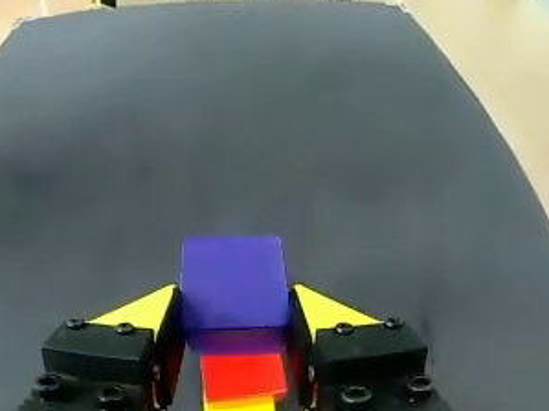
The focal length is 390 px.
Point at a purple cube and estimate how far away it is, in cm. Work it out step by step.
Pixel: (234, 287)
Opposite edges: (180, 285), (285, 280)
Apparent span = sqrt((285 - 180)^2 + (285 - 280)^2) = 105 px
True span ≈ 2.9 cm
Distance from the camera = focal length * true span / apparent span = 390 * 2.9 / 105 = 10.8 cm
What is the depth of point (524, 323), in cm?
23.6
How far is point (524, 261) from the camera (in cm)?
27.7
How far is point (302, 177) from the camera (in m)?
0.347
